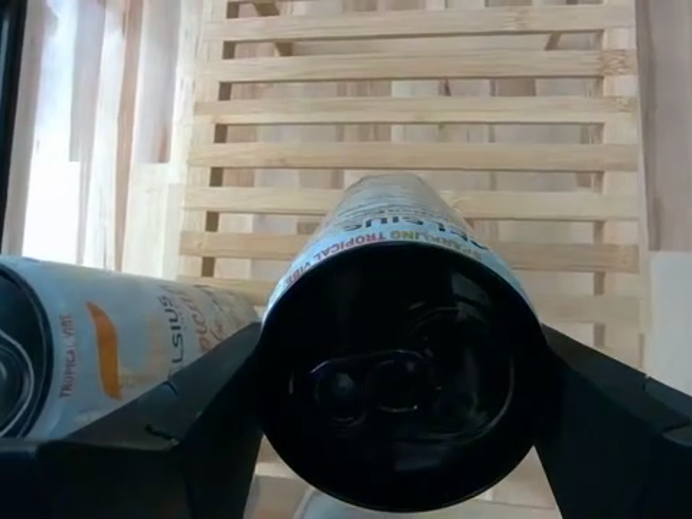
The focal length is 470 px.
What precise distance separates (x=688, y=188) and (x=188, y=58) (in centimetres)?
48.9

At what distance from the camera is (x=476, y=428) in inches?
3.42

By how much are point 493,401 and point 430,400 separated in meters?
0.012

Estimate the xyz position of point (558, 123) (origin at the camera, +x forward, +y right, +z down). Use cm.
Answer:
(25.7, 11.8, -7.6)

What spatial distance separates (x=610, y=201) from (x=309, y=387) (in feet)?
0.741

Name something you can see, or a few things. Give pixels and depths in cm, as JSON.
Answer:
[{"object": "slatted shelf", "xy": [420, 130], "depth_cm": 26.9}, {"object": "beverage can", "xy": [398, 339], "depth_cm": 8.7}]

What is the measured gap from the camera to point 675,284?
1.269 feet

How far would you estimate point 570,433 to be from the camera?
0.079 m

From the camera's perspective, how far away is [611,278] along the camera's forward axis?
0.243 meters

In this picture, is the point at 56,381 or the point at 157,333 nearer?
the point at 56,381

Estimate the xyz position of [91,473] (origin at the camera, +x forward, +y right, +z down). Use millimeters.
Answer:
(43, -23, 20)

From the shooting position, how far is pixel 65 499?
39 mm

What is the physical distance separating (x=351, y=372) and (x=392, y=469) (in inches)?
0.81

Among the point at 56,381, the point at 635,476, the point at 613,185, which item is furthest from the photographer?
the point at 613,185

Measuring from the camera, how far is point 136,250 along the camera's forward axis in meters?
0.467

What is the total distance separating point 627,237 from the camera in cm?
24.5

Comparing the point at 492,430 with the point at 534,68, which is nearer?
the point at 492,430

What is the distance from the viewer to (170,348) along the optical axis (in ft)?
0.529
